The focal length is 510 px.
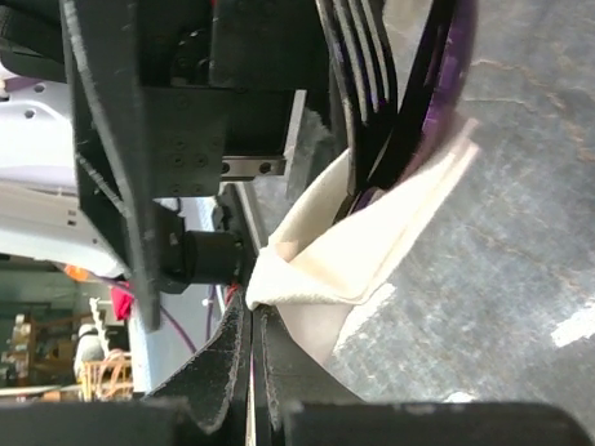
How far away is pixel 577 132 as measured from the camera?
0.884ft

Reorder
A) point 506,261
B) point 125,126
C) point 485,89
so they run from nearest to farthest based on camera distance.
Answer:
1. point 125,126
2. point 506,261
3. point 485,89

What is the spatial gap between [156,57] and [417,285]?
0.791 ft

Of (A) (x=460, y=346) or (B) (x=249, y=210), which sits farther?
(B) (x=249, y=210)

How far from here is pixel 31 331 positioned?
4764 millimetres

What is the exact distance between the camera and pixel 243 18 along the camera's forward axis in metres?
0.184

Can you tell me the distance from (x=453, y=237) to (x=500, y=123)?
0.246ft

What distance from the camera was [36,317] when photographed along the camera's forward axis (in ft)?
15.986

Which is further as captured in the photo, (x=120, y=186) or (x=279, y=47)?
(x=279, y=47)

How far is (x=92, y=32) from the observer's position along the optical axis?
15.1 centimetres

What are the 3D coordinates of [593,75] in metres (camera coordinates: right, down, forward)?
(0.148, -0.074, 0.265)

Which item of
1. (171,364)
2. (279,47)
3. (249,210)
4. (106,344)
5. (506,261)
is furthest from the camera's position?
(106,344)

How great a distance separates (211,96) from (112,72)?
0.050 m

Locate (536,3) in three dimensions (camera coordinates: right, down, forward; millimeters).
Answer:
(135, -124, 297)

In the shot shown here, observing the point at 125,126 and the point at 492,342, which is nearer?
the point at 125,126

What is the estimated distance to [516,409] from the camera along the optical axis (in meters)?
0.035

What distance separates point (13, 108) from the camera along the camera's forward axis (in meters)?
0.311

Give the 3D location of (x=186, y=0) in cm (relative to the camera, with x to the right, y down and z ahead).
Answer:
(-4.0, -8.0, 18.1)

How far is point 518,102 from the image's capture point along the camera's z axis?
0.987 feet

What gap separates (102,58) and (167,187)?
6.5cm

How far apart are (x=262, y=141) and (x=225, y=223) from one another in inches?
16.25

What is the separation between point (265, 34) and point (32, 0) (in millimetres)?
116

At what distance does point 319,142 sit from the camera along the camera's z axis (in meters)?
0.208
